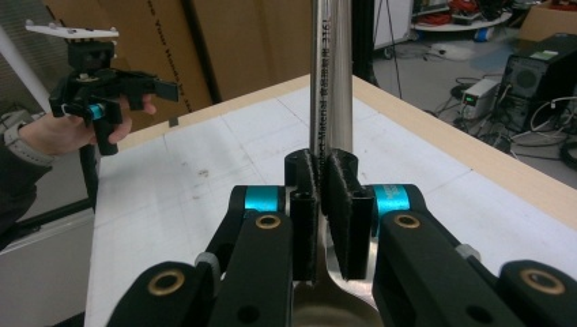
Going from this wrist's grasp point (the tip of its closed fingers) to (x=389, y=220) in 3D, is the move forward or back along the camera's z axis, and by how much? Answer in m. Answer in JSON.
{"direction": "back", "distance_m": 0.046}

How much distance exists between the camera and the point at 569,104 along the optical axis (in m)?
1.39

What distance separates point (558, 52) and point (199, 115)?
163.6 centimetres

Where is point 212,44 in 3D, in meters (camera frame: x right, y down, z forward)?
(-0.431, -0.681, 1.691)

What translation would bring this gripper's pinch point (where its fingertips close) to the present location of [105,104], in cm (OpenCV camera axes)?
(-20.5, -7.0, 20.3)

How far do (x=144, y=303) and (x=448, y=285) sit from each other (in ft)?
0.16

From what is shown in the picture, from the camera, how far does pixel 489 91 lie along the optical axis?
156.1 centimetres

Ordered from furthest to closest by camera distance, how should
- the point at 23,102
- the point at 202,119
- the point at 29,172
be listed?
1. the point at 23,102
2. the point at 202,119
3. the point at 29,172

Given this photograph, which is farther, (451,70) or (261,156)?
(451,70)

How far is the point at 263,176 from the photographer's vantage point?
45.8cm

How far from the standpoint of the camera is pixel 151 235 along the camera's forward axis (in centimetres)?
39.4

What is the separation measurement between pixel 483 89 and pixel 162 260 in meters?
1.79

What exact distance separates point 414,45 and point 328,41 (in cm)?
301.6

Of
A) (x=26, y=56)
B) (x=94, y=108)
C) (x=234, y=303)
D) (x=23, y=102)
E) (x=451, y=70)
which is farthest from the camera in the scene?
(x=451, y=70)

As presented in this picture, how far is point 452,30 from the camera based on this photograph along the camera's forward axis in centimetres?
255.6

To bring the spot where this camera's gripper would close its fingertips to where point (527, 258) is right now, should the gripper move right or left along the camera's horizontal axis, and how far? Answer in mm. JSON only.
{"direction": "right", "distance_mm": 243}

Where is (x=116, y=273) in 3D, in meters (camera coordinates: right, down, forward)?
(-0.206, 0.132, 0.353)

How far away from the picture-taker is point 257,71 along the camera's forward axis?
1.91 m

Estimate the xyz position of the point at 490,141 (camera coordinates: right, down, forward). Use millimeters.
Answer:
(1036, -113, 1504)

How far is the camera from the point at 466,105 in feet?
5.26

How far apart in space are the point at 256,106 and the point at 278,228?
23.66 inches

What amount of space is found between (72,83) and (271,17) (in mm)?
1642

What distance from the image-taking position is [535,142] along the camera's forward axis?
4.813 feet

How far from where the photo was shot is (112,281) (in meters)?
0.34

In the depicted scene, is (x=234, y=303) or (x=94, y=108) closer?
(x=234, y=303)

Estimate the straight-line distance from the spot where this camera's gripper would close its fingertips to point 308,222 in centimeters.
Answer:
3.7

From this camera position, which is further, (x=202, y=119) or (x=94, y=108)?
(x=202, y=119)
